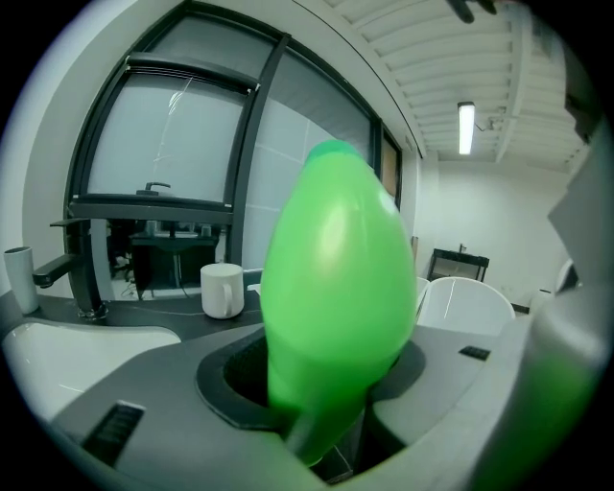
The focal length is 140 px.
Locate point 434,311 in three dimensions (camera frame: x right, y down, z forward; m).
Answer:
(0.794, 0.427, 0.692)

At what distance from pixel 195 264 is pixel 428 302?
57.13 inches

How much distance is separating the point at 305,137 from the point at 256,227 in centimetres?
79.4

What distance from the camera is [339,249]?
0.054m

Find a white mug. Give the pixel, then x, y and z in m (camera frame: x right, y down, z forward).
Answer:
(223, 290), at (-0.148, 0.081, 0.225)

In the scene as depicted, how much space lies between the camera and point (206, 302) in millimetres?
223

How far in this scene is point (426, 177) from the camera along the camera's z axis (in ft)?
7.679

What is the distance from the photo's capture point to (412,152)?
81.46 inches

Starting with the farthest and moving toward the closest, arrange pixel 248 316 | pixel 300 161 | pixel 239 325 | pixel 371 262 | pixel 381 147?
pixel 381 147
pixel 300 161
pixel 248 316
pixel 239 325
pixel 371 262

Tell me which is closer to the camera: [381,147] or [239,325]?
[239,325]

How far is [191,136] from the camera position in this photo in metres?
0.525

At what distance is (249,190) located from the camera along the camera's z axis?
0.809 metres

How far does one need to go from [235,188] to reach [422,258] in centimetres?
334.1

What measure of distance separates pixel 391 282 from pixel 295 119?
50.27 inches

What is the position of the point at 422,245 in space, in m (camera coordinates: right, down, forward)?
(2.335, 0.048, 2.505)

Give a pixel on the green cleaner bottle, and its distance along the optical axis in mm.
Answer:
(336, 308), 54 mm

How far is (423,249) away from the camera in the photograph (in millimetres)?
2498

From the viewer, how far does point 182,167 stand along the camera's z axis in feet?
1.777

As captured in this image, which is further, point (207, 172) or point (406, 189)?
point (406, 189)
